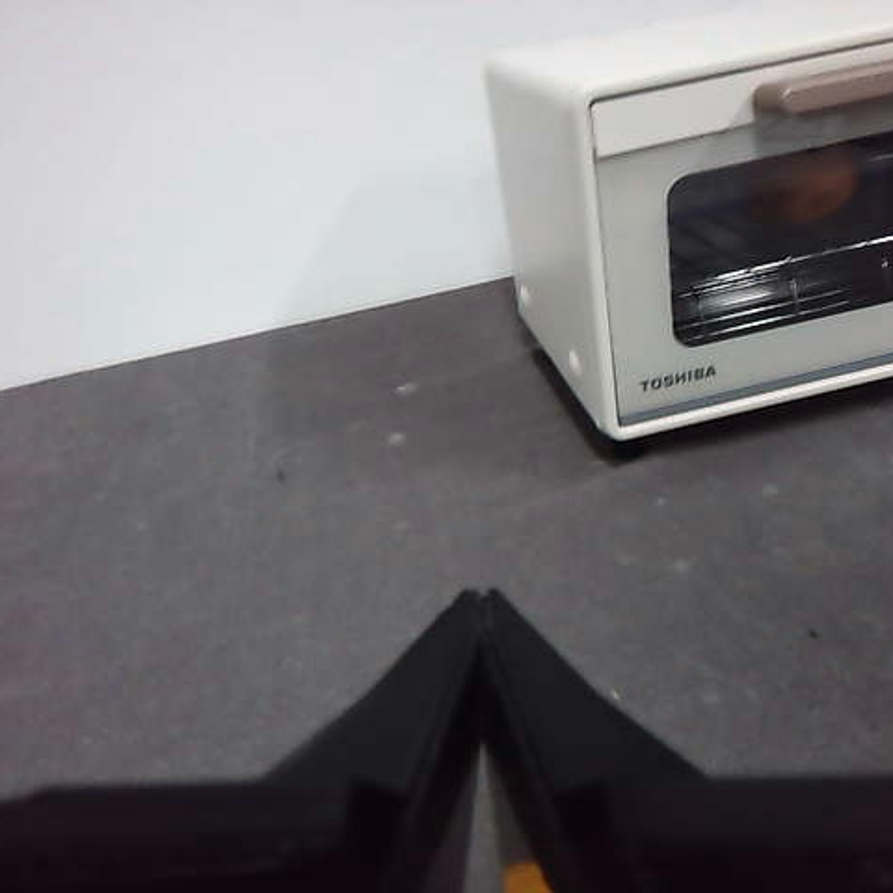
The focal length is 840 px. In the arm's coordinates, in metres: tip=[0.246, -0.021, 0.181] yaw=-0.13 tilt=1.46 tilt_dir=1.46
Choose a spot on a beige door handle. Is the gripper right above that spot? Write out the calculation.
Beige door handle: pixel (826, 92)
Spot straight below the gripper: below the picture
Error right in the picture: about 0.151 m
Error up in the picture: about 0.289 m
Picture right, in the arm's axes = (cos(yaw), sin(yaw)) = (cos(-0.13), sin(-0.13)) = (0.992, -0.130)
Picture up, in the arm's axes = (-sin(yaw), cos(yaw)) = (0.130, 0.992)
Move = error right * picture right + error up * picture up = 0.151 * (0.992, -0.130) + 0.289 * (0.130, 0.992) = (0.187, 0.267) m
New position = tip + move = (0.246, -0.021) + (0.187, 0.267) = (0.433, 0.246) m
Distance to move = sqrt(0.187^2 + 0.267^2) = 0.326 m
Lined up (within 0.02 m)? 0.326 >= 0.02, so no
